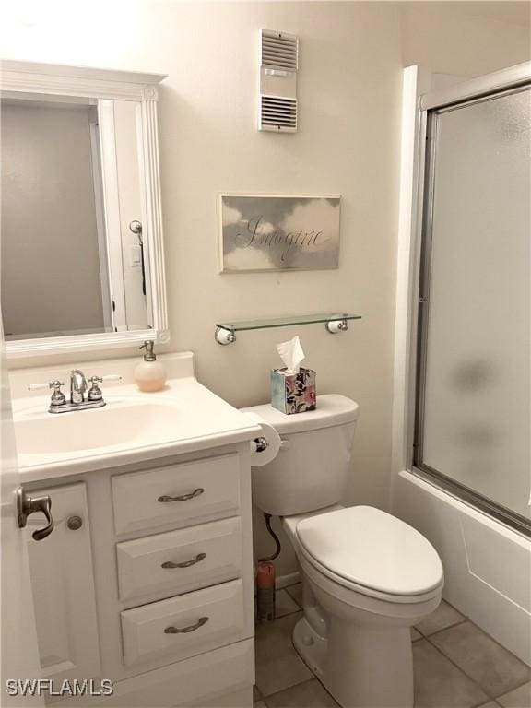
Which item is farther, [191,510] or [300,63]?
[300,63]

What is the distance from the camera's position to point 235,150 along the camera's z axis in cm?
186

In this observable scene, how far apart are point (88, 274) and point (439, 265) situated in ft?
4.09

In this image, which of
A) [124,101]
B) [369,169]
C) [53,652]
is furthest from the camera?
[369,169]

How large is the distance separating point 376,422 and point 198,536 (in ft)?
3.47

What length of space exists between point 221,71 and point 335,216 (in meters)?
0.60

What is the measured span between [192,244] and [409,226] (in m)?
0.83

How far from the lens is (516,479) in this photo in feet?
6.84

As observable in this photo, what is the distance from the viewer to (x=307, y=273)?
205 centimetres

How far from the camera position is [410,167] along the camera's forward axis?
2.12 m

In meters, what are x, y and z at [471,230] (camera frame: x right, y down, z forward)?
(0.73, -0.43, 2.06)

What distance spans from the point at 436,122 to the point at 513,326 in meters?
0.77

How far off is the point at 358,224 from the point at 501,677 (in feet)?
5.03

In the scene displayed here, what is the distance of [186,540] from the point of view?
1.44 m

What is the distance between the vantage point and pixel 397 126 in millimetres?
2115

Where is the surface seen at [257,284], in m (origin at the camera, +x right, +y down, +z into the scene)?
(-0.03, -0.23, 1.97)

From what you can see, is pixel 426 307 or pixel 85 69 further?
pixel 426 307

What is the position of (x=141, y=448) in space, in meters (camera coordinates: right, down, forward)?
(-0.28, 0.21, 1.32)

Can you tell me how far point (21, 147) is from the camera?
1567mm

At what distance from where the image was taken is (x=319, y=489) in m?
1.90

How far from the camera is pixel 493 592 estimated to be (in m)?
1.90

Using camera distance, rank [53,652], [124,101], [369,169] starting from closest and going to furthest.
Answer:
[53,652] → [124,101] → [369,169]
